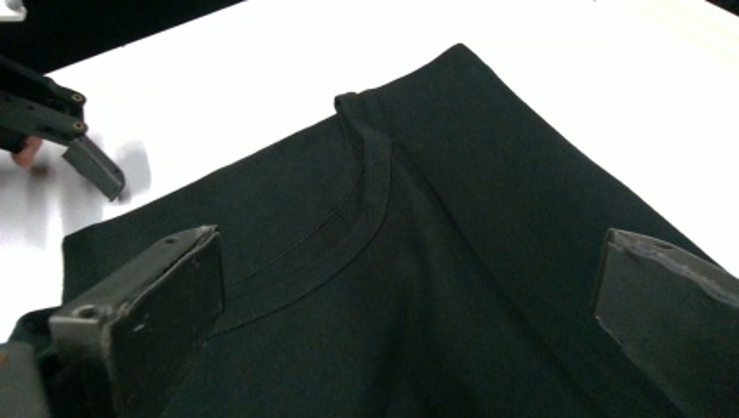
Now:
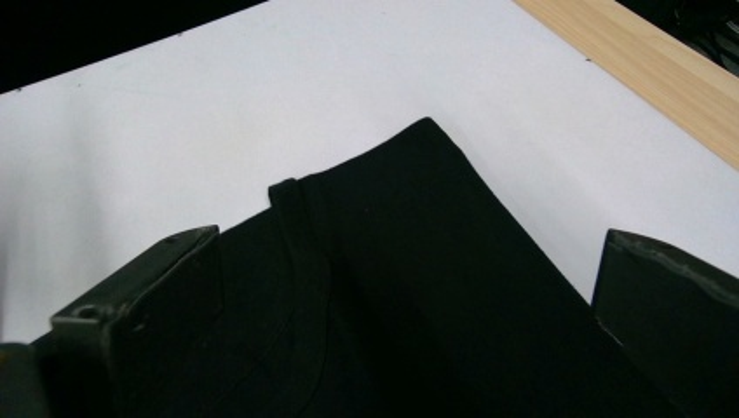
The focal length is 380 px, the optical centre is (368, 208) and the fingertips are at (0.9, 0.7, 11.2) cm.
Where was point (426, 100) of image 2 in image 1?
[457, 26]
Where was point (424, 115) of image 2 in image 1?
[457, 42]
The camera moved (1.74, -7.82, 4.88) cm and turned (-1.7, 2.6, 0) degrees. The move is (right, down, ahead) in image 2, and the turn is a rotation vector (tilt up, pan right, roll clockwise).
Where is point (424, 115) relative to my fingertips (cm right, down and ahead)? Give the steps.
Same point in image 1: (457, 42)
Lens distortion: small
With the camera's turn undone = (457, 42) rotated by (1.7, -2.6, 0) degrees = (440, 30)
Shift in y = 30 − 115 = -85 px
Pixels from centre = 30 − 208 = -178 px
Depth = (focal length × move down − pixels from centre × move ahead) / shift = (380 × (-7.82) − (-178) × 4.88) / (-85) = (-2971.6 − (-868.64)) / (-85) = -2102.96 / (-85) = 24.7 cm
Right of the camera = (x − centre x) × depth / focal length = (424 − 368) × 24.7 / 380 = 3.6 cm
Down from the camera = (y − centre y) × depth / focal length = (115 − 208) × 24.7 / 380 = -6.0 cm
From the fingertips = (right, down, depth) − fingertips = (3.6, -6.0, 24.7) − (0.9, 0.7, 11.2) = (2.7, -6.7, 13.5) cm
Is that point where the fingertips would close? no
